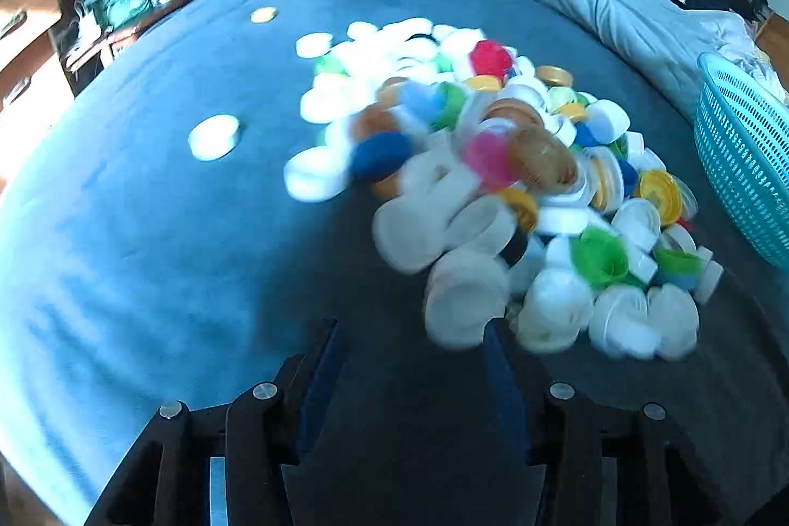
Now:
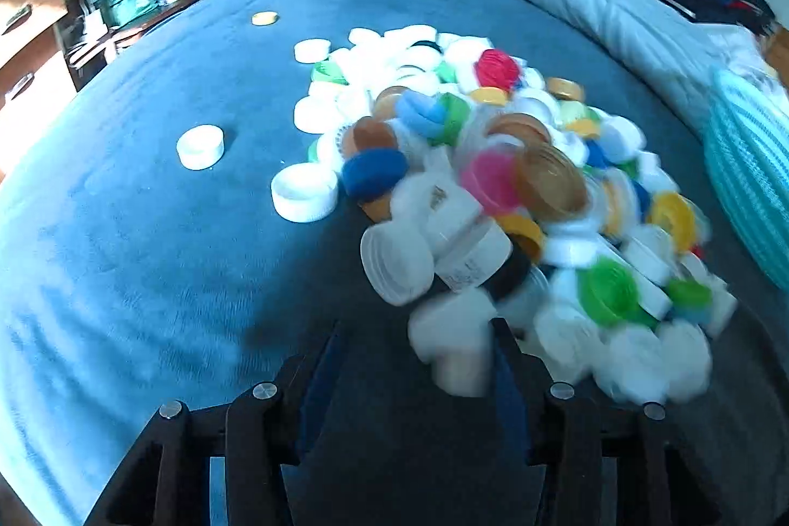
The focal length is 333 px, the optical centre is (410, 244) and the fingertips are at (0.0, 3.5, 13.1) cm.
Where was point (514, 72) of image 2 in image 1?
[508, 61]
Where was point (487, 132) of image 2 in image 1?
[484, 116]
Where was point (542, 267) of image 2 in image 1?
[539, 236]
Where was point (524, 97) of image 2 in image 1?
[516, 83]
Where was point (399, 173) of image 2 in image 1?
[404, 155]
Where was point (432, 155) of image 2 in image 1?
[433, 138]
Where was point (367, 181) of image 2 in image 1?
[375, 162]
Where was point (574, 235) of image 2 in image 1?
[566, 206]
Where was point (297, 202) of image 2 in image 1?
[310, 184]
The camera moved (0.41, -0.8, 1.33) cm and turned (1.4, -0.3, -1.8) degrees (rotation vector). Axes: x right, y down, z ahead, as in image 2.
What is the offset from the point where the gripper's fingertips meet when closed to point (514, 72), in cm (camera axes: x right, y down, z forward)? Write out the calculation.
Same point in image 1: (508, 61)
Lens distortion: too large to triangulate
Estimated depth: about 18.5 cm
Right of the camera: about 6.7 cm
Down from the camera: about -11.0 cm
From the fingertips = (right, down, depth) - fingertips = (6.7, -11.0, 18.5) - (0.0, 3.5, 13.1) = (6.7, -14.5, 5.4) cm
Is that point where the fingertips would close? no
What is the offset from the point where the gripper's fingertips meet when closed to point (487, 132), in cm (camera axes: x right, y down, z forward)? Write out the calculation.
Same point in image 1: (484, 116)
Lens distortion: small
Corrected for the turn = (484, 116) rotated by (-1.4, 0.3, 1.8) degrees = (489, 127)
Shift in y = 127 - 132 = -5 px, too small to triangulate
Estimated depth: about 15.2 cm
Right of the camera: about 3.8 cm
Down from the camera: about -5.4 cm
From the fingertips = (right, down, depth) - fingertips = (3.8, -5.4, 15.2) - (0.0, 3.5, 13.1) = (3.8, -8.9, 2.1) cm
Is that point where the fingertips would close? no
